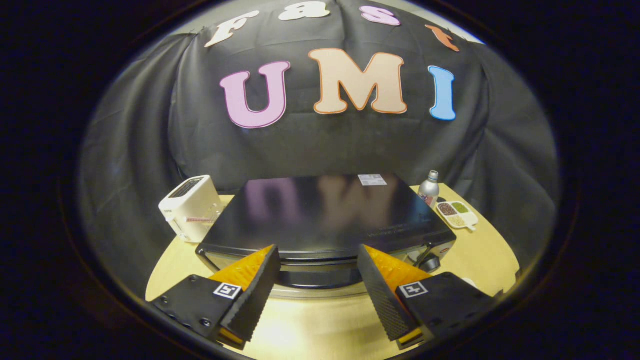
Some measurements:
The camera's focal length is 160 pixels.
How much larger is the depth of the white sticker @ (372, 180) than that of the spot at pixel (247, 236)?
=> Estimated 0.125 m.
How far into the scene is the spot at pixel (453, 164), counting from the camera?
=> 0.658 m.
Looking at this photo, what's the depth of the spot at pixel (248, 135)?
=> It's about 0.578 m away.
